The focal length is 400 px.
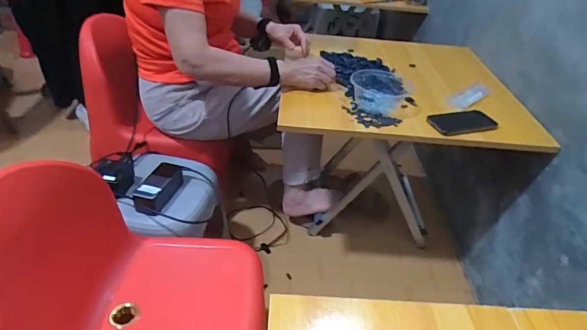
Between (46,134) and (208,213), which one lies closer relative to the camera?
(208,213)

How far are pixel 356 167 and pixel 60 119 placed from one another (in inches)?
50.82

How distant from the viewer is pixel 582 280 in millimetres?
786

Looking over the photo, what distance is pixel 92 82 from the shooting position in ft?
3.67

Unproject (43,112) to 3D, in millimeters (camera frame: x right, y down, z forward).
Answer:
(-1087, -227, 1723)

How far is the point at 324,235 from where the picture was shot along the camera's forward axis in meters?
1.26

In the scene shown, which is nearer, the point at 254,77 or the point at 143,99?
the point at 254,77

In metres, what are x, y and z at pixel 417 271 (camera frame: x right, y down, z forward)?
(0.377, 0.323, 1.204)

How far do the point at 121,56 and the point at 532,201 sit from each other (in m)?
1.12

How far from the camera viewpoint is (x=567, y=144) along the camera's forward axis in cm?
83.7

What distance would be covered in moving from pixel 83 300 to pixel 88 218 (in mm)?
137

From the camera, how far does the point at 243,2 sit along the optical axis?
2.22 m

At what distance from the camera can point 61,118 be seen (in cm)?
172.8

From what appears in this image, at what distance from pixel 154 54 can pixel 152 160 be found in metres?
0.26

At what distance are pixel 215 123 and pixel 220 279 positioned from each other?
1.449 feet

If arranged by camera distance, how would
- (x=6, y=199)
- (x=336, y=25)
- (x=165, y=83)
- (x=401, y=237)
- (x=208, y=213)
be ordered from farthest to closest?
(x=336, y=25) → (x=401, y=237) → (x=165, y=83) → (x=208, y=213) → (x=6, y=199)

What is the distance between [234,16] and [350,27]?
5.460 ft

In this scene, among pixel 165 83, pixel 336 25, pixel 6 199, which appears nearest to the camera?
pixel 6 199

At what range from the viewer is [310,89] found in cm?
96.8

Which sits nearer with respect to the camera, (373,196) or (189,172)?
(189,172)

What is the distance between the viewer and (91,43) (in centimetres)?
107.1

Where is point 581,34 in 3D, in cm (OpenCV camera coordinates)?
(61.2, -27.6, 84.1)

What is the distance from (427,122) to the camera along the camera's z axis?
34.97 inches
